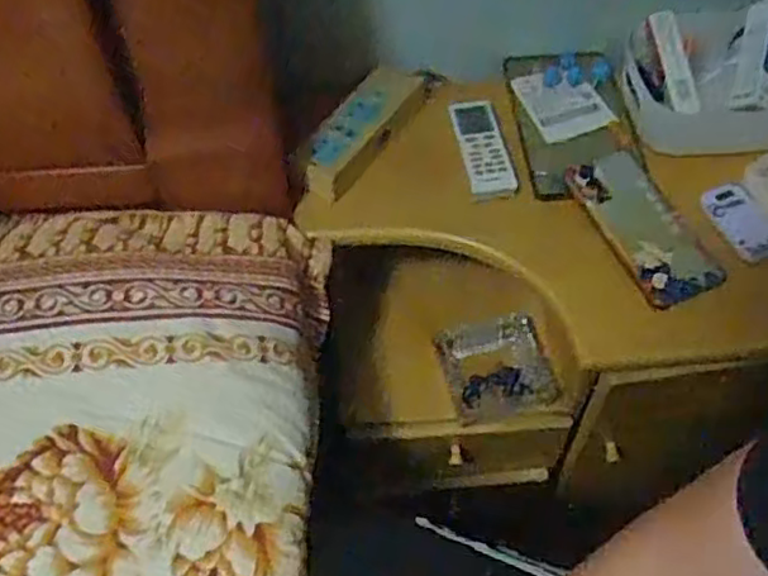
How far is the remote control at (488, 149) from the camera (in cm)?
77.7
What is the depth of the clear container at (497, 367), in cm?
82.4
